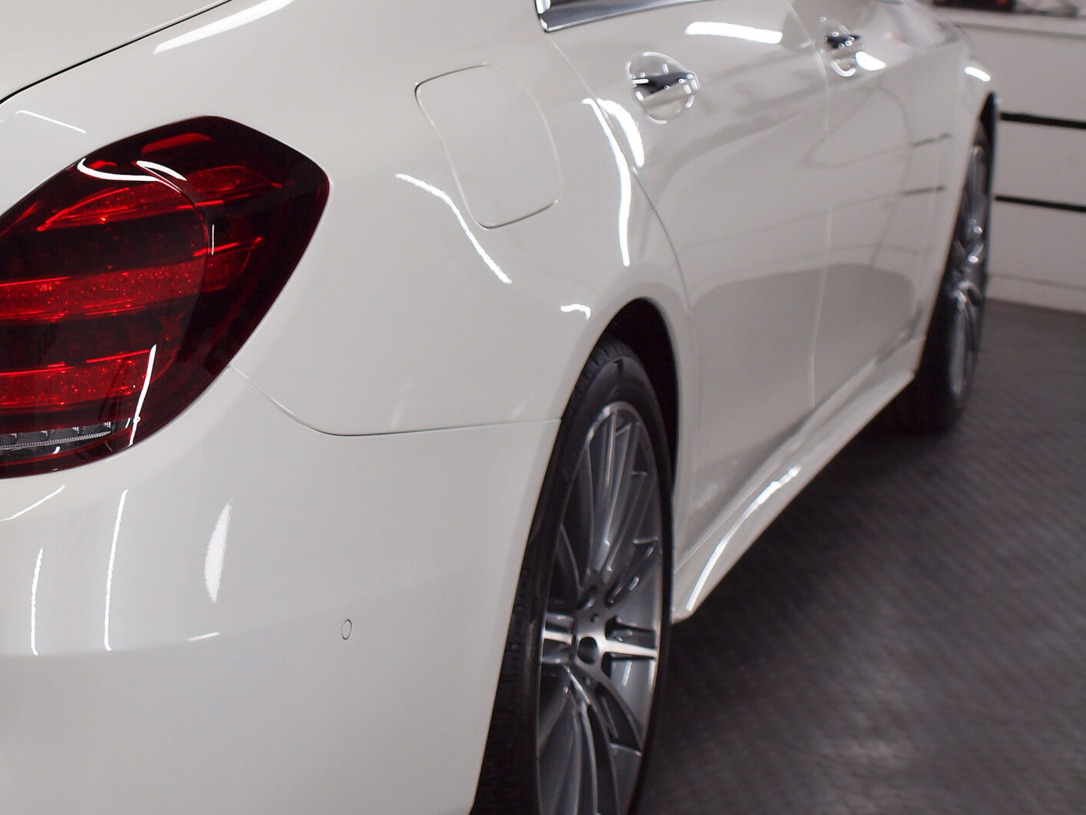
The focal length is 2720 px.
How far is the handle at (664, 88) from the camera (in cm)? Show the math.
Endpoints: (633, 91), (697, 79)
Actual size: about 7.3 cm
Apparent size = sqrt((697 - 633)^2 + (91 - 79)^2) = 65 px
Depth = focal length * actual size / apparent size = 2720 * 7.3 / 65 = 305.5 cm
